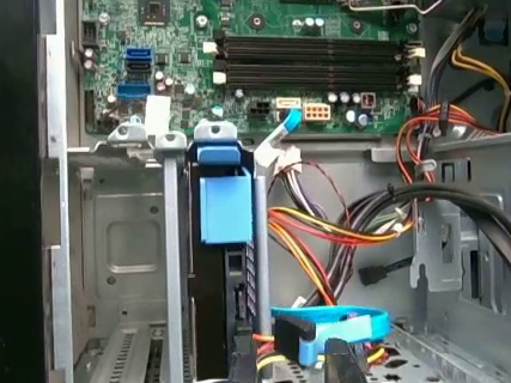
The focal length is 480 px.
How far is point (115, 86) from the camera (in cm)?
31.7
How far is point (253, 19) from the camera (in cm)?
33.3
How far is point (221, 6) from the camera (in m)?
0.331
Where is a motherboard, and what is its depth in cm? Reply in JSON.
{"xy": [217, 14], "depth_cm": 33.0}
